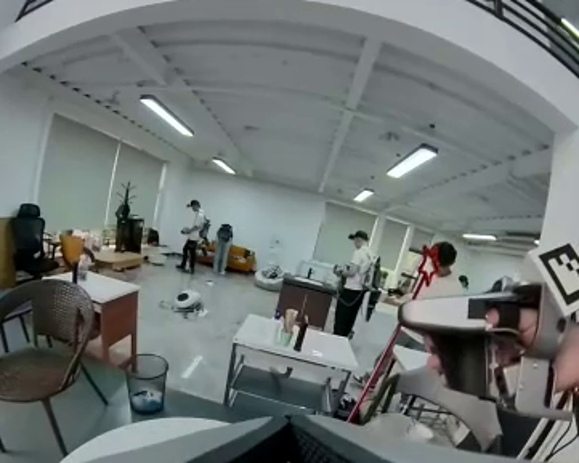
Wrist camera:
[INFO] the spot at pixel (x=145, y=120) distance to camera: 4.1 m
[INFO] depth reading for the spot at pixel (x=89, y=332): 0.7 m
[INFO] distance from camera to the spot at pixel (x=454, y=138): 2.4 m
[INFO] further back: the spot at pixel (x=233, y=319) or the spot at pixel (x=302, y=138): The spot at pixel (x=302, y=138)
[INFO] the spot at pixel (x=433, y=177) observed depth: 3.6 m
